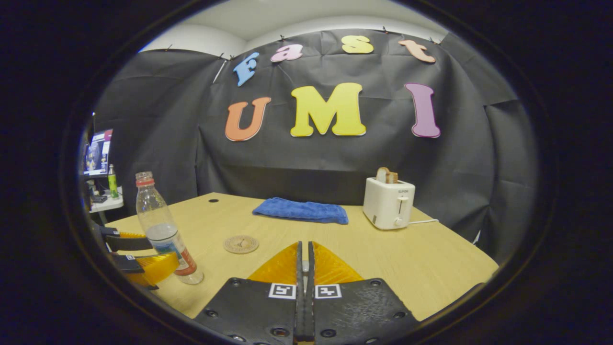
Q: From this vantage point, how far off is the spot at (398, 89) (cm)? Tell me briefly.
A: Measured from the camera, the spot at (398, 89) is 51.5 cm away.
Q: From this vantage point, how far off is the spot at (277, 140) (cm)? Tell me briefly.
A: Measured from the camera, the spot at (277, 140) is 73.4 cm away.
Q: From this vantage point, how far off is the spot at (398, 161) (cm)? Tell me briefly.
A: Measured from the camera, the spot at (398, 161) is 57.9 cm away.
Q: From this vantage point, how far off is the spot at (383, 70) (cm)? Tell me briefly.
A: Measured from the camera, the spot at (383, 70) is 53.2 cm away.
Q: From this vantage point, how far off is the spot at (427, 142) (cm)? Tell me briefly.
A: Measured from the camera, the spot at (427, 142) is 50.7 cm away.
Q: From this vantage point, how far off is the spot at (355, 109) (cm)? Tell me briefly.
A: Measured from the camera, the spot at (355, 109) is 61.0 cm away.
